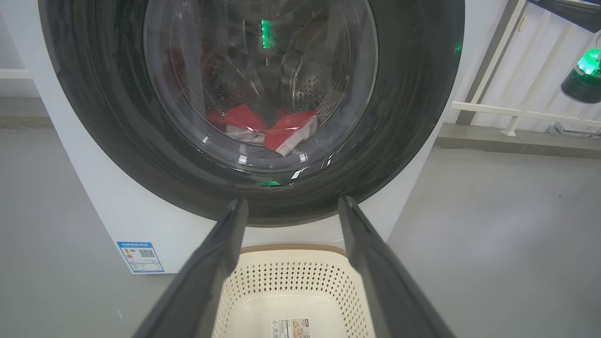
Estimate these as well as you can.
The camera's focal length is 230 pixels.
the depth at the spot at pixel column 301, row 235? No need to be exact. 51 centimeters
In terms of depth, which comes first from the camera: the spot at pixel column 547, row 132 or the clothes at column 285, row 131? the clothes at column 285, row 131
For the spot at pixel column 307, row 51 and the spot at pixel column 505, row 36, which is farther from the camera? the spot at pixel column 505, row 36
Distance from camera to the spot at pixel column 464, row 165 minus distance to the spot at pixel column 260, row 288: what is it? No need to be exact. 60 centimeters
How far is the spot at pixel column 307, row 272 from me, looking through this camera? No need to be exact. 52 centimeters
How far apart are the clothes at column 285, row 131 and the spot at pixel column 307, row 272 in real space, point to point? No need to be exact. 32 centimeters
